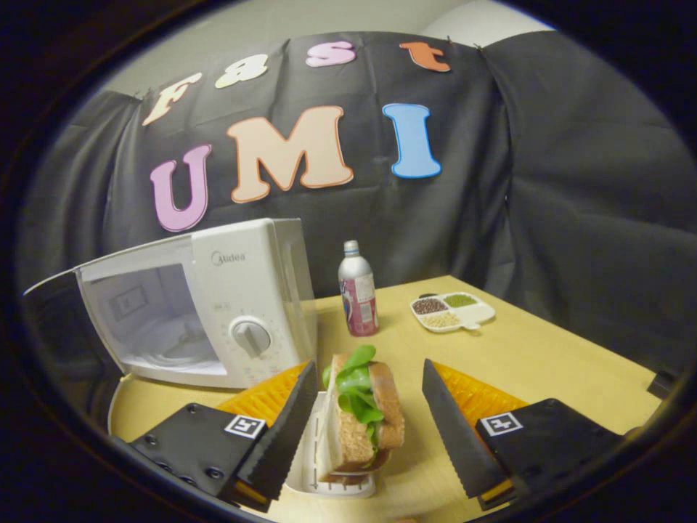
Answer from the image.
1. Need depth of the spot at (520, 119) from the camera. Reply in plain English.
Roughly 54.3 cm from the viewpoint.
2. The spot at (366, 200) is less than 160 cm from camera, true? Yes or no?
yes
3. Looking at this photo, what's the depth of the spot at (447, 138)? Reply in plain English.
Roughly 64.3 cm.
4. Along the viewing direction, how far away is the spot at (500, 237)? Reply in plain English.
It's roughly 76.6 cm from the lens.
